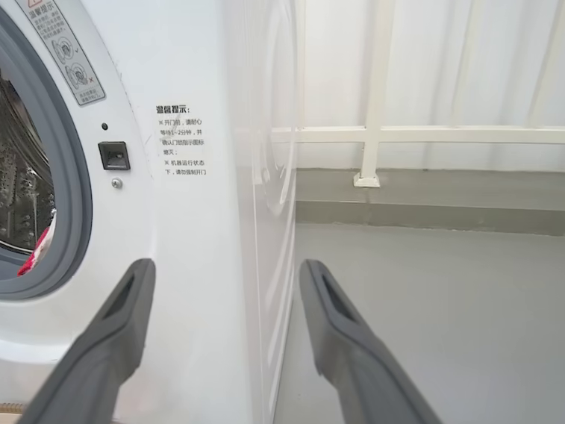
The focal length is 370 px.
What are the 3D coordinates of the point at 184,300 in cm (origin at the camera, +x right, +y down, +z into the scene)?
(-8.1, 7.4, 29.1)

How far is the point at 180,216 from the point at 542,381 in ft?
2.29

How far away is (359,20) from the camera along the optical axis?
117.2cm

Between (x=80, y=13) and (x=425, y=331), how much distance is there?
2.501 feet

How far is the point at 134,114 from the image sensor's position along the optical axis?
8.85 inches

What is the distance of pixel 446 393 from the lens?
624mm

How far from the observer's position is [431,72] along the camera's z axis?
1221 millimetres

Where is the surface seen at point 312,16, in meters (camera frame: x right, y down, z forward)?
(0.083, -0.595, 1.180)

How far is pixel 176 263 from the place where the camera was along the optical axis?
0.900 feet

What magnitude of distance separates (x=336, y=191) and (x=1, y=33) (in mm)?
1028

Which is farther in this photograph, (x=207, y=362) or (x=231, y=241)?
(x=207, y=362)

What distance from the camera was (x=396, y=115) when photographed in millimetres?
1282

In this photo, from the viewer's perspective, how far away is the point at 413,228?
1127mm

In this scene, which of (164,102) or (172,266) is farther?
(172,266)

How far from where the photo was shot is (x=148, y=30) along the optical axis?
8.01 inches

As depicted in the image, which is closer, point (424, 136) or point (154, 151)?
point (154, 151)

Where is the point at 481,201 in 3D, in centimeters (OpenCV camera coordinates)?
(54.1, -2.7, 111.7)

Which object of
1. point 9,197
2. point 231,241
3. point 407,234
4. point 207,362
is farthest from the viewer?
point 407,234

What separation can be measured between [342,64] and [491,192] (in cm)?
58.1

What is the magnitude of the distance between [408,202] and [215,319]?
0.92 m

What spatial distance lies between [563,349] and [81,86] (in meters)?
0.86

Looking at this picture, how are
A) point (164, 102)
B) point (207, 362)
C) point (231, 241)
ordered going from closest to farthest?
point (164, 102), point (231, 241), point (207, 362)

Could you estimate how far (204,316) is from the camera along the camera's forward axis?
0.971 ft
